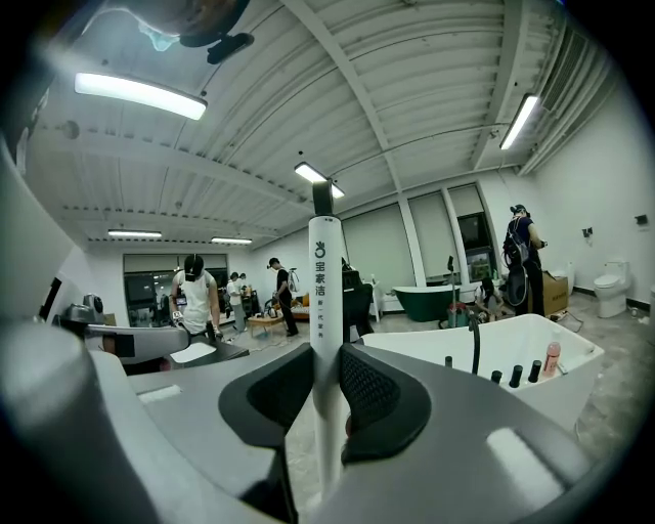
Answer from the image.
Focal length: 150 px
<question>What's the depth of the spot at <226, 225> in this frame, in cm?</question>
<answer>around 337.3 cm</answer>
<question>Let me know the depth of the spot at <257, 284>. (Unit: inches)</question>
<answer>around 217.2 in</answer>
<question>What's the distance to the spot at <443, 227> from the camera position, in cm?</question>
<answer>around 279.6 cm</answer>
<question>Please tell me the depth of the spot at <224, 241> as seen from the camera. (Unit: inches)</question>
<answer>around 135.8 in</answer>
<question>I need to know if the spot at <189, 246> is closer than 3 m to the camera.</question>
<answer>no</answer>
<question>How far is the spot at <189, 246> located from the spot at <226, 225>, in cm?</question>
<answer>around 175.8 cm</answer>
